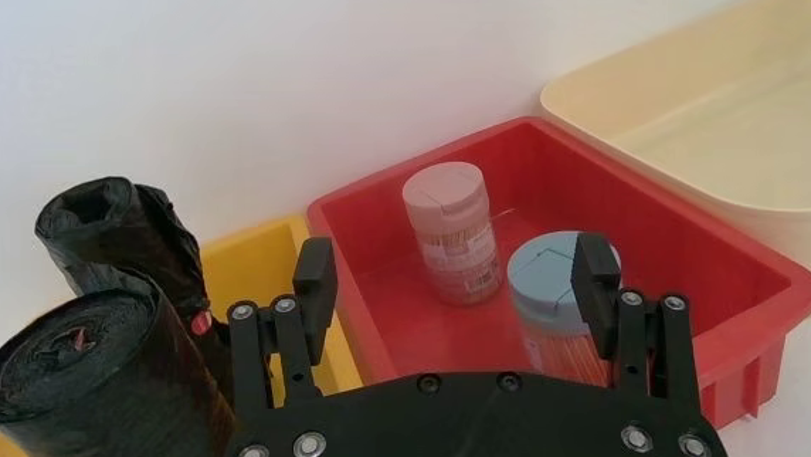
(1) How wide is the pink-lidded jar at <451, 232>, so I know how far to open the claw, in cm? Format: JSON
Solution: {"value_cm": 4.8}
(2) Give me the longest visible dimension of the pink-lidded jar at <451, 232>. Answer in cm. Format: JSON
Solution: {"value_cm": 9.2}
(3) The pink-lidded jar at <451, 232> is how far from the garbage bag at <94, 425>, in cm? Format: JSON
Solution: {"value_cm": 22.4}
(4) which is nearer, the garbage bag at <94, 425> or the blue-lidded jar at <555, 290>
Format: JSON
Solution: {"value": "garbage bag"}
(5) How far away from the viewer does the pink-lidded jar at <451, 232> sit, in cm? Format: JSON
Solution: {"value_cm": 33.5}
